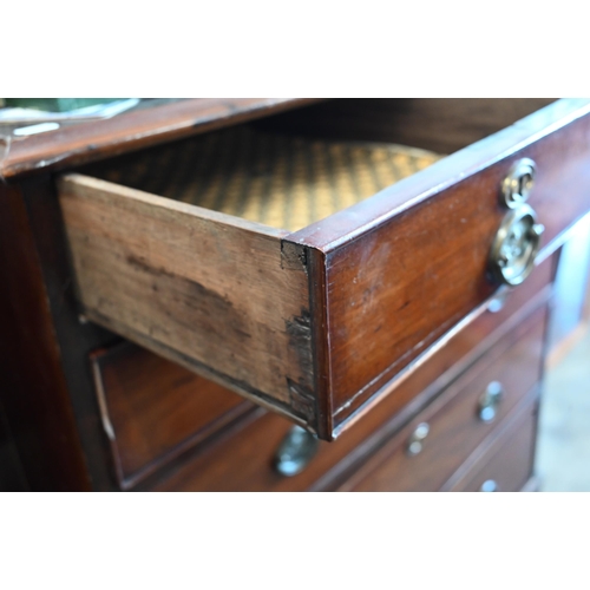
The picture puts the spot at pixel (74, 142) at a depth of 80.2cm.
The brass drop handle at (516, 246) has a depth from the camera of 83.6cm.
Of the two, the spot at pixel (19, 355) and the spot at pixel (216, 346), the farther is the spot at pixel (19, 355).
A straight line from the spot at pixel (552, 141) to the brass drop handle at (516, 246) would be 8.9cm long.
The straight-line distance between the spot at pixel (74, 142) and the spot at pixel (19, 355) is 20.3cm.
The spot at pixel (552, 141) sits 84.5cm from the camera.
